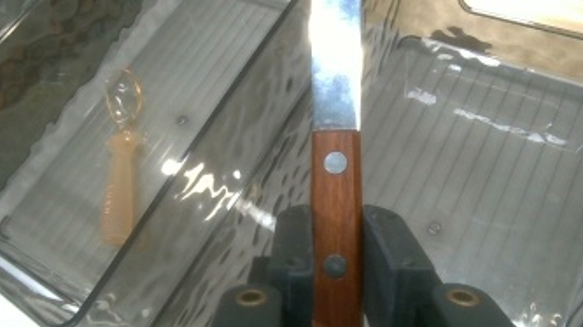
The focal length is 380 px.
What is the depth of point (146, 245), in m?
0.16
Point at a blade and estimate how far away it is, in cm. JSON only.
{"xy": [335, 23], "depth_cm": 9.0}
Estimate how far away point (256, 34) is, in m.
0.29
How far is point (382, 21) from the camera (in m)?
0.27
